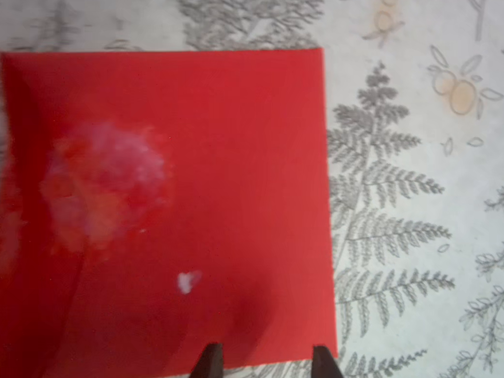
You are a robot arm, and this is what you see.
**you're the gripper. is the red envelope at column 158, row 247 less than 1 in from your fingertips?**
Nope.

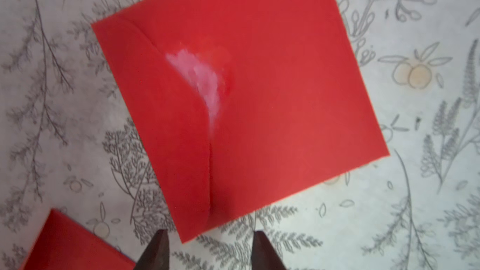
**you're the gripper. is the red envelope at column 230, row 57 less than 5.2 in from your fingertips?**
Yep.

